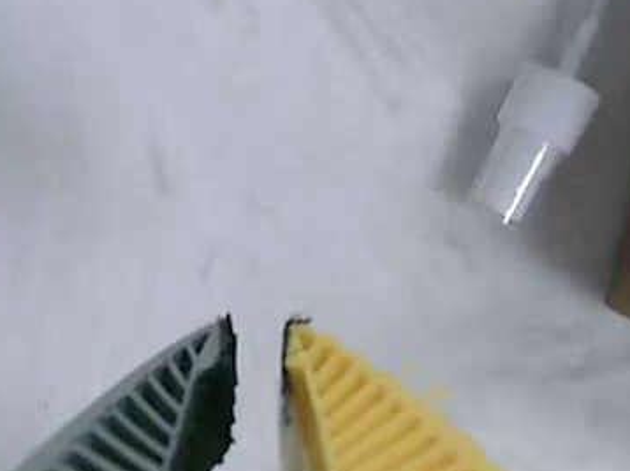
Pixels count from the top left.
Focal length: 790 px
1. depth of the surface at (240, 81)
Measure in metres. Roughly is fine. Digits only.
0.23
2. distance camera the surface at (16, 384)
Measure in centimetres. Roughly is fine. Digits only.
23
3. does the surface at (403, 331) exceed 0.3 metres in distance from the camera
no
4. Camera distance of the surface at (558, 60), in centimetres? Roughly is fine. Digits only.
22
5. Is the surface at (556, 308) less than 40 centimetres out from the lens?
yes
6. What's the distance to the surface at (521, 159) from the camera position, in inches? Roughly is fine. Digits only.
8
